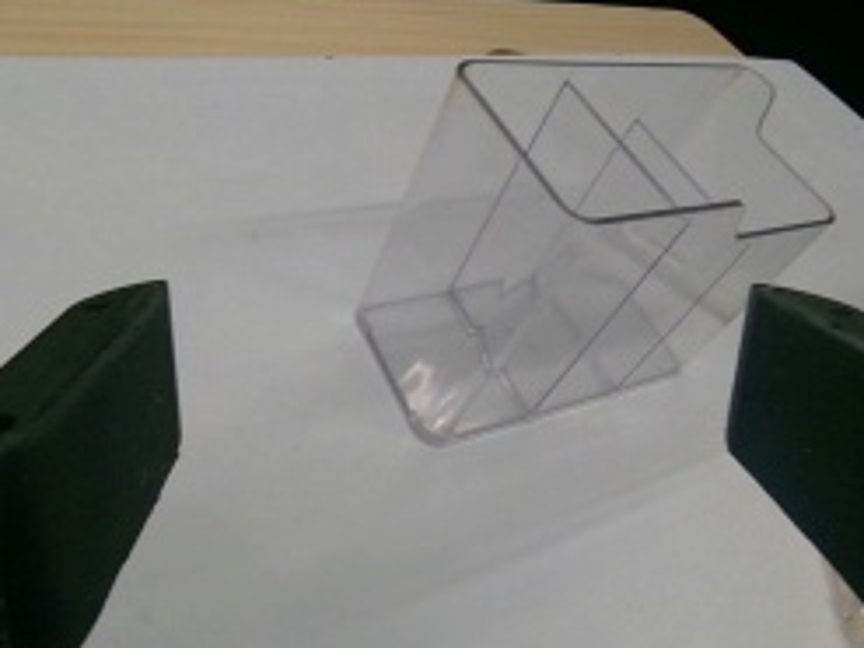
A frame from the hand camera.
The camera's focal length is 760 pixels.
The physical width of the box comes out to 14.5 centimetres.
The distance from the camera to the box is 17.9 centimetres.
